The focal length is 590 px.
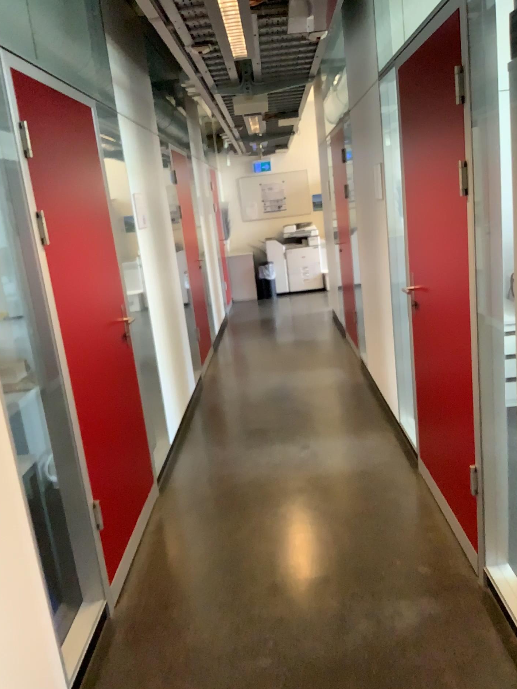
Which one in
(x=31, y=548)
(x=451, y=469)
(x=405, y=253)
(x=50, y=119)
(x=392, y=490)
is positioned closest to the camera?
(x=31, y=548)

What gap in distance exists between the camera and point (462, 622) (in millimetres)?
2147

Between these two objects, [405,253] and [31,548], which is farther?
[405,253]

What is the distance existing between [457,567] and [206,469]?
168 centimetres

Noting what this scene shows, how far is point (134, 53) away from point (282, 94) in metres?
1.06

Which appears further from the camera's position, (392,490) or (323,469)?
(323,469)

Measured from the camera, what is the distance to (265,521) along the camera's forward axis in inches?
117

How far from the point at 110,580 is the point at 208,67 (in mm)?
2701

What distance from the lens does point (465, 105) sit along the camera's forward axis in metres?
1.95

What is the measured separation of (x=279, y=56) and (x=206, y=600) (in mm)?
2786

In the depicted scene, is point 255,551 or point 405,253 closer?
point 255,551

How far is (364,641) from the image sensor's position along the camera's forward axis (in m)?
2.11

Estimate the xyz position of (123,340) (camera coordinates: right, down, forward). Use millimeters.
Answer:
(-692, -20, 3016)

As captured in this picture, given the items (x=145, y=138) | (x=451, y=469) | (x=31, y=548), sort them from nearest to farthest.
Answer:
(x=31, y=548)
(x=451, y=469)
(x=145, y=138)

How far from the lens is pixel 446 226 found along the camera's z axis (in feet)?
7.58

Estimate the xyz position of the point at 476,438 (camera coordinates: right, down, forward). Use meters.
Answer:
(0.81, 0.35, 2.17)

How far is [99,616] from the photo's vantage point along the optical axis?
235 centimetres

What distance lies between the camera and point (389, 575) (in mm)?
2446

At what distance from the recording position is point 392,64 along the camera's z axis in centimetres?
277

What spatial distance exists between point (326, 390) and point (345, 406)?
433 millimetres

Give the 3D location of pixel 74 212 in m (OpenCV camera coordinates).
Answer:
(-0.78, -0.56, 2.49)

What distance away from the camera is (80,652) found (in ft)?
6.92

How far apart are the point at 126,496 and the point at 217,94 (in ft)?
8.37
